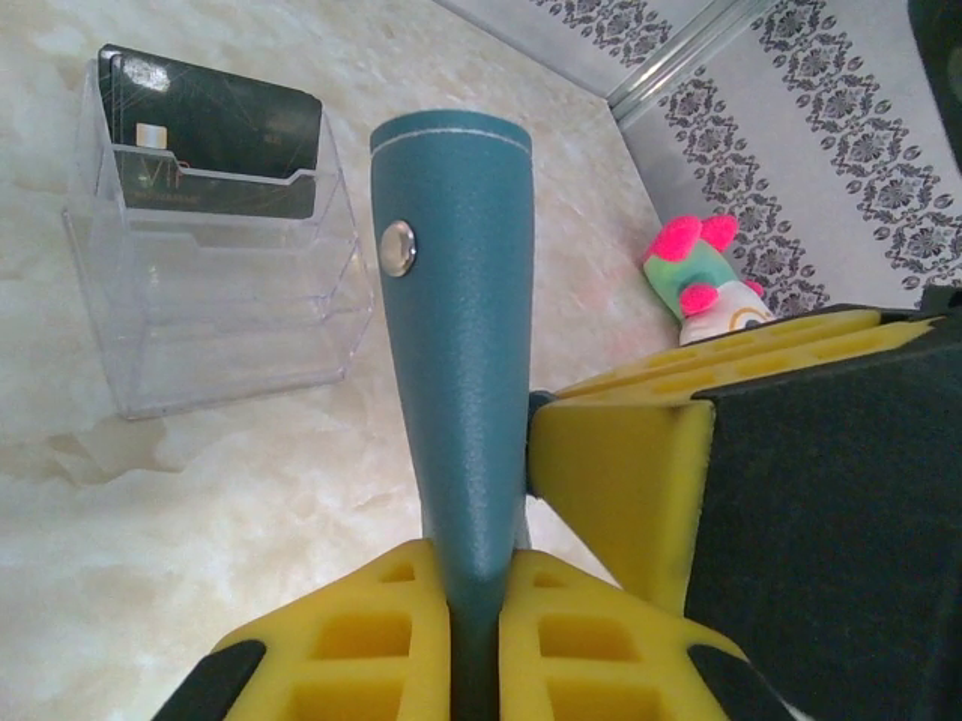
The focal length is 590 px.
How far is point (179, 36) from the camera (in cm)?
33.0
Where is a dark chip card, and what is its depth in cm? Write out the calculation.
Location: (221, 120)
Endpoints: (109, 125), (317, 142)
Size in pixels = √((317 - 109)² + (142 - 125)²) = 209 px
Real size ≈ 8.7 cm
Distance = focal length · real size / size in pixels = 590 · 8.7 / 209 = 24.6 cm
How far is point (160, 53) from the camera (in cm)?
31.6
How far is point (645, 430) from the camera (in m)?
0.084
